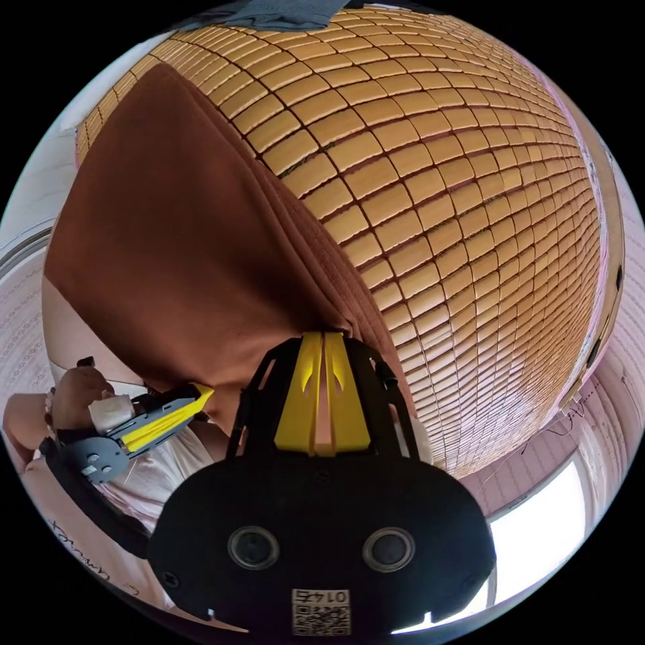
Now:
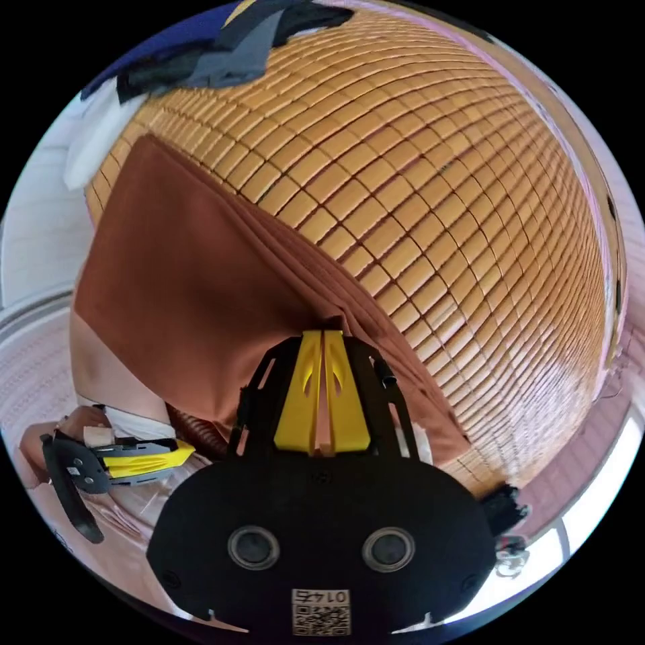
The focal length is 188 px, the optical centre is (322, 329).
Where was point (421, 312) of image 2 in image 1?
[413, 316]
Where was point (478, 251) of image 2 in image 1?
[486, 271]
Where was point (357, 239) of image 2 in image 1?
[375, 232]
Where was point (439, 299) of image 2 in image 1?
[433, 307]
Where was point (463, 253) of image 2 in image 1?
[471, 270]
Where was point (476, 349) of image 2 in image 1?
[451, 361]
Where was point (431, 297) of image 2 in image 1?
[426, 304]
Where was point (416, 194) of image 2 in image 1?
[450, 202]
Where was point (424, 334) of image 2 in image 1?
[409, 336]
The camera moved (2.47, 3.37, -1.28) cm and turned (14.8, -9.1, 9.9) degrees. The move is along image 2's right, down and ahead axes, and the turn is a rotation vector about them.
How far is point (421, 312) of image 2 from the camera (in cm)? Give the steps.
Same point in image 1: (413, 316)
Lens distortion: too large to triangulate
Estimated depth ≈ 19.0 cm
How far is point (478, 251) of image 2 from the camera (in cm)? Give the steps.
Same point in image 1: (486, 271)
Lens distortion: too large to triangulate
Estimated depth ≈ 16.6 cm
